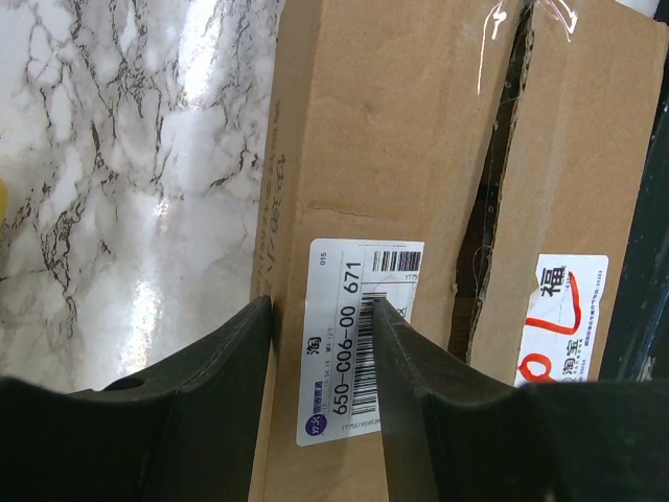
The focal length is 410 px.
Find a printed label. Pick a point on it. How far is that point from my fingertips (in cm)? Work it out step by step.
Where the fingertips would meet: at (319, 307), depth ≈ 14.9 cm
Printed label: at (355, 345), depth ≈ 14.2 cm
Forward = object depth − fingertip depth = 14.2 − 14.9 = -0.7 cm
Right of the fingertips ≈ 1.3 cm
Down from the fingertips ≈ 1.2 cm
Distance = √(forward² + right² + down²) = √((-0.7)² + 1.3² + 1.2²) = 1.9 cm
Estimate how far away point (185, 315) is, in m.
0.216
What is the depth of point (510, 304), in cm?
15.6
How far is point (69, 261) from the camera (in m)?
0.196
